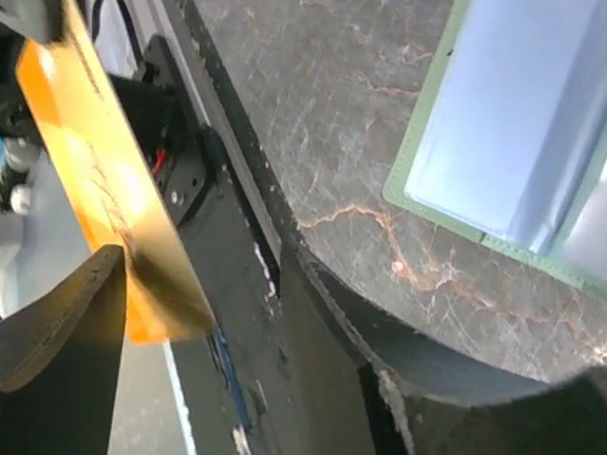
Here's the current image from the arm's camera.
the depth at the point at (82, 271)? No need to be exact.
12 centimetres
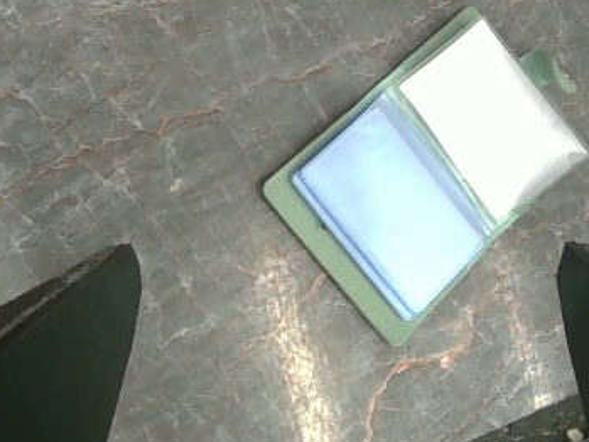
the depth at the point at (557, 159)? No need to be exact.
37 centimetres
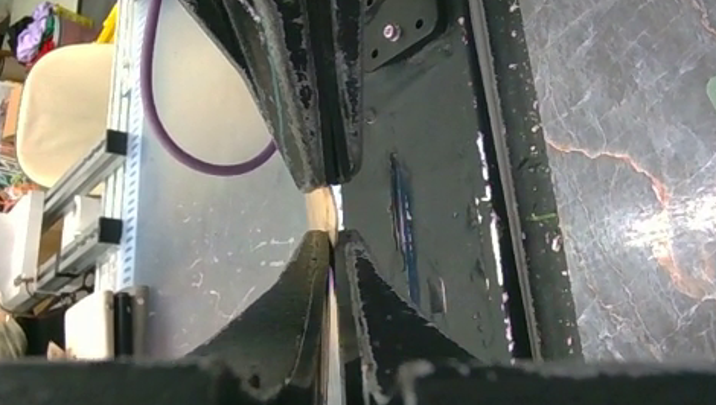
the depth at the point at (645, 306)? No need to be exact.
27 centimetres
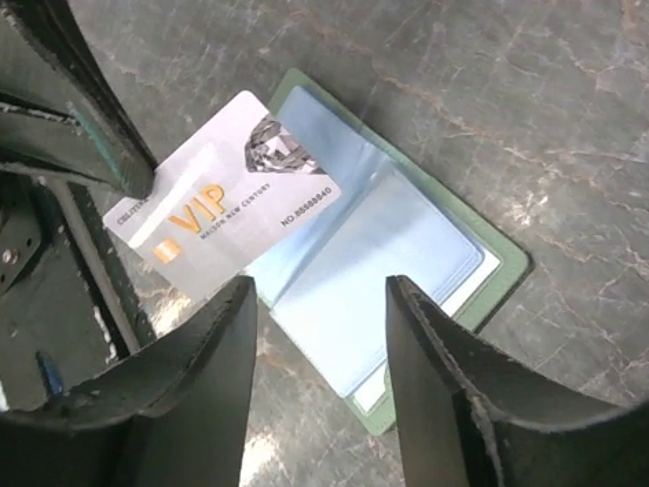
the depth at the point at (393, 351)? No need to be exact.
13 centimetres
